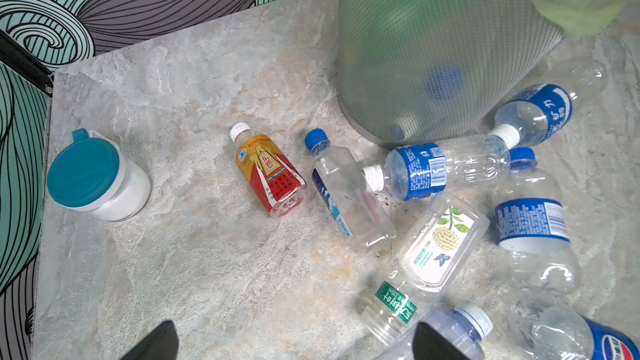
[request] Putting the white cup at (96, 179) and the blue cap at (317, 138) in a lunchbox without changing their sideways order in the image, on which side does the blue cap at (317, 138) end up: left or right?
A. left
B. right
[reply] B
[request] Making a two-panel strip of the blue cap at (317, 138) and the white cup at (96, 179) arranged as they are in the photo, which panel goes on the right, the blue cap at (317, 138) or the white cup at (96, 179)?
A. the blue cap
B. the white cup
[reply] A
